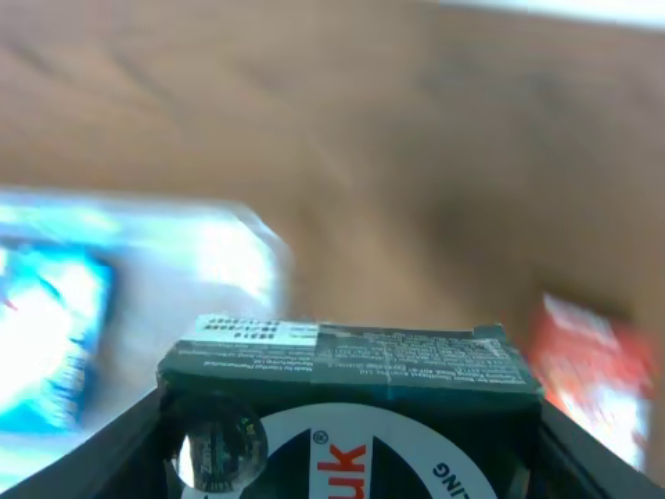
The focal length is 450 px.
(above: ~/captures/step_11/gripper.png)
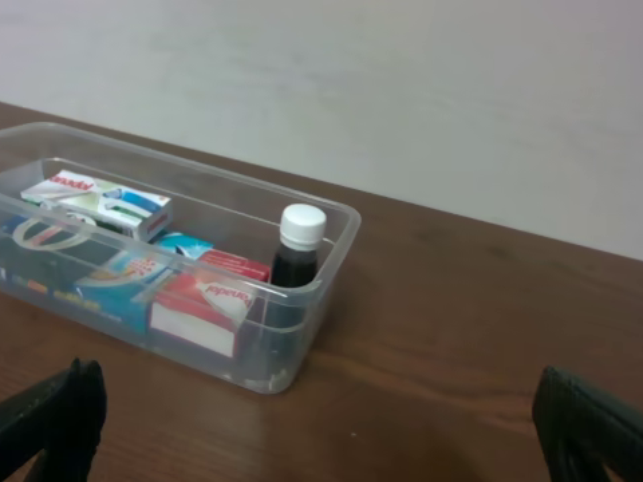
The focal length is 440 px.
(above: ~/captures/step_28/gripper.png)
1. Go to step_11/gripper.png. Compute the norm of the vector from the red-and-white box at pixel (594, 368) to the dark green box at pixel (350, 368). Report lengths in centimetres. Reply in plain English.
Best guess: 24.2 cm.
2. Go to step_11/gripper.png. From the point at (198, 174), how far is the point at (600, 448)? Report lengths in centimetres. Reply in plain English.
My estimate is 31.7 cm.
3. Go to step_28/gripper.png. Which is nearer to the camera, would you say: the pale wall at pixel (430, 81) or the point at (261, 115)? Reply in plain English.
Closer: the pale wall at pixel (430, 81)
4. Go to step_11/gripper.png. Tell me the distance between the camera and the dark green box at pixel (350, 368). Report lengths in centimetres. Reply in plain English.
7.5 cm or so.
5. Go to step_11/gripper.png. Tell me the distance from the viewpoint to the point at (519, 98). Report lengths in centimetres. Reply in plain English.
The camera is 34.8 cm from the point at (519, 98).
